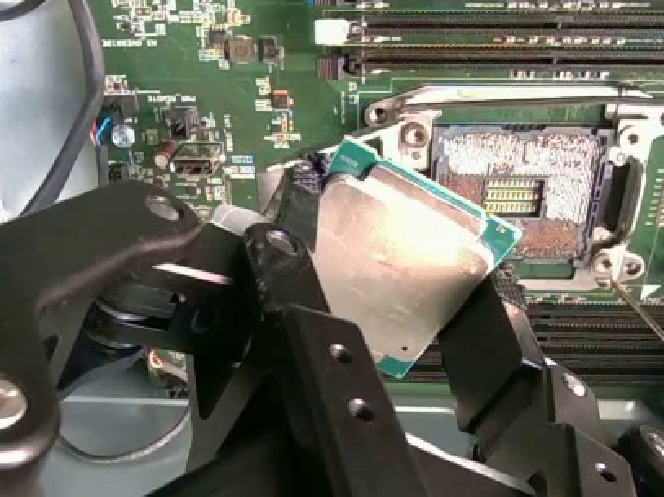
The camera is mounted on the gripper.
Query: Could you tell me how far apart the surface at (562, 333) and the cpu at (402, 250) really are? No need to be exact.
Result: 132 millimeters
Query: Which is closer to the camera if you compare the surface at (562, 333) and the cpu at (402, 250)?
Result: the cpu at (402, 250)
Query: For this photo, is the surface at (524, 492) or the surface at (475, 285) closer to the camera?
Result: the surface at (524, 492)
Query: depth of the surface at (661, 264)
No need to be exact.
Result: 233 millimeters
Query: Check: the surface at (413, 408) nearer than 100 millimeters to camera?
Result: nope
